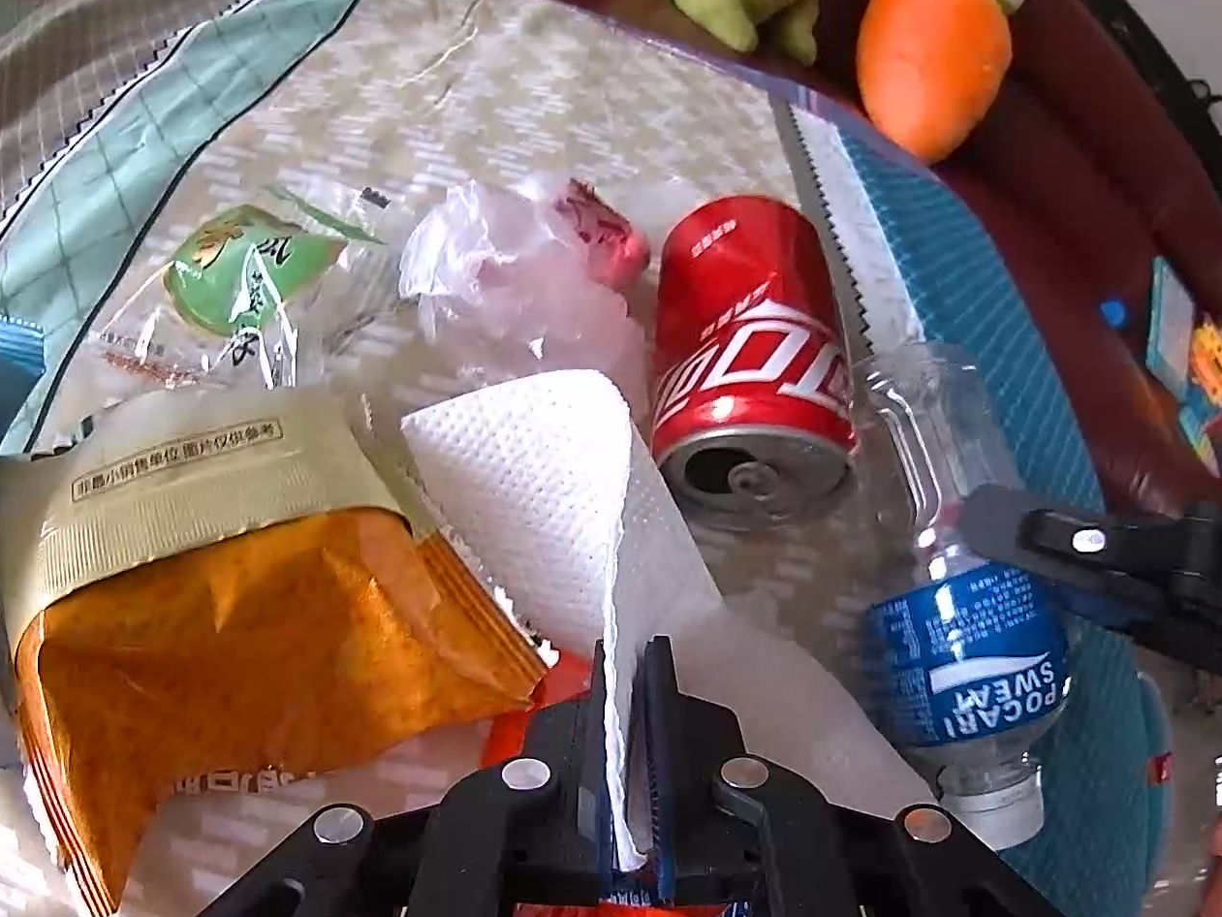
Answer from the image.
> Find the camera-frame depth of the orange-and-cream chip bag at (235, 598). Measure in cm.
approx. 8.3 centimetres
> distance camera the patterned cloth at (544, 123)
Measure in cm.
approx. 23.0 centimetres
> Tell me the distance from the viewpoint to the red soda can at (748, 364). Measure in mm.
approx. 138 millimetres
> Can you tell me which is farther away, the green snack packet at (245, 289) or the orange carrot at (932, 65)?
the orange carrot
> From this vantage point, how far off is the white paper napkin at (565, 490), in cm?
approx. 12.7 centimetres
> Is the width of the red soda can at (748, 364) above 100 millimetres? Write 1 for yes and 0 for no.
0
